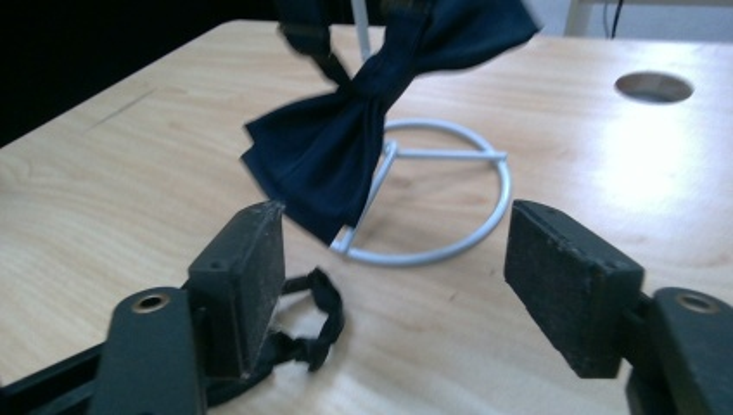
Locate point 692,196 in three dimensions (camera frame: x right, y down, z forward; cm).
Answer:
(18.4, -0.7, 20.9)

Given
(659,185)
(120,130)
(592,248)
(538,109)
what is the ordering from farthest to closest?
(120,130), (538,109), (659,185), (592,248)

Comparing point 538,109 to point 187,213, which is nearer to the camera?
point 187,213

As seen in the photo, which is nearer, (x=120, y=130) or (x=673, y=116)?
(x=673, y=116)

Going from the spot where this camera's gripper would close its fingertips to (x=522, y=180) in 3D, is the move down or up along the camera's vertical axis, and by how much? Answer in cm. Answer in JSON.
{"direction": "up", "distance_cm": 2.6}

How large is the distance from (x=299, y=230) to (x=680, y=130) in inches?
10.23

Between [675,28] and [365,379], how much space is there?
2.12 metres

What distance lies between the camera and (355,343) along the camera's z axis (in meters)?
0.18

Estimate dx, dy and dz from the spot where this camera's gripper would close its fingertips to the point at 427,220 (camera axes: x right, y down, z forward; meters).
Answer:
(0.029, -0.001, 0.113)

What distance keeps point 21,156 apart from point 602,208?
1.644 feet

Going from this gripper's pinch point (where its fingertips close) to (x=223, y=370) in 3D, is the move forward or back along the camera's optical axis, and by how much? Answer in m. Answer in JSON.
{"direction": "back", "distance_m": 0.040}

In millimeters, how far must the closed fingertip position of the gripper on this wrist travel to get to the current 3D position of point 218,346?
58

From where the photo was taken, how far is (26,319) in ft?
0.73

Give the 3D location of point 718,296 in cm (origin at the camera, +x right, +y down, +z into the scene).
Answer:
(15.9, 4.0, 16.8)

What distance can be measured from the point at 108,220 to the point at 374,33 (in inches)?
13.31

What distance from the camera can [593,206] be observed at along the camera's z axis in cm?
21.5

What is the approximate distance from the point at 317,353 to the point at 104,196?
0.24 metres

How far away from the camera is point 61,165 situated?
1.127 feet

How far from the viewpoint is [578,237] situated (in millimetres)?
79

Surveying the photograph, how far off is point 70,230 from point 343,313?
22.5 cm

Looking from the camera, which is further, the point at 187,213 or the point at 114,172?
the point at 114,172

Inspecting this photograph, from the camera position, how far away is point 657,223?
0.20m

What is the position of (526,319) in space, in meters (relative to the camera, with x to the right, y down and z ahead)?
(0.075, 0.052, 0.174)

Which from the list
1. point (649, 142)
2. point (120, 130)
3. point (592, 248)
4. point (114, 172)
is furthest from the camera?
point (120, 130)

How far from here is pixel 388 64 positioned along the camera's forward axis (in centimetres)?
12.6

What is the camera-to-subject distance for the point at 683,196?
210 millimetres

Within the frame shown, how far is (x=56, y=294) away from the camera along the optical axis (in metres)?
0.23
